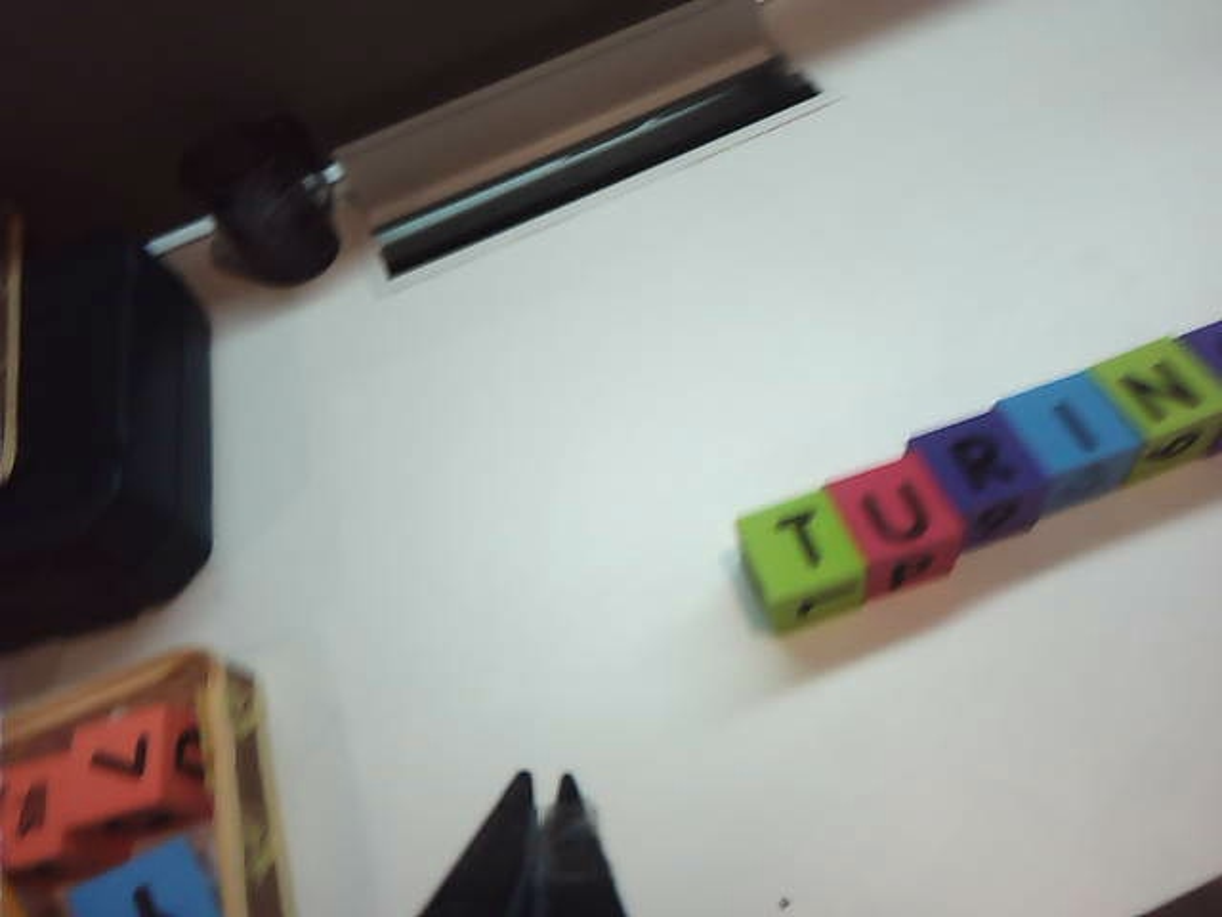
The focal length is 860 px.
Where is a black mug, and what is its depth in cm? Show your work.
Position in the image: (277, 201)
Edges: (214, 223), (332, 184)
Apparent size = √((332 − 214)² + (223 − 184)²) = 124 px
True size ≈ 9.7 cm
Distance = focal length × true size ÷ apparent size = 860 × 9.7 ÷ 124 = 67.3 cm
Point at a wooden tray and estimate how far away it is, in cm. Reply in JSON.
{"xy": [144, 812], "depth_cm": 42.2}
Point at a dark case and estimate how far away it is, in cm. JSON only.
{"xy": [86, 449], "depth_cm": 49.8}
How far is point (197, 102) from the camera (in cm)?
63.8
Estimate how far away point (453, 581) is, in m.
0.513
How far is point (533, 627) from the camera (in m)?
0.488
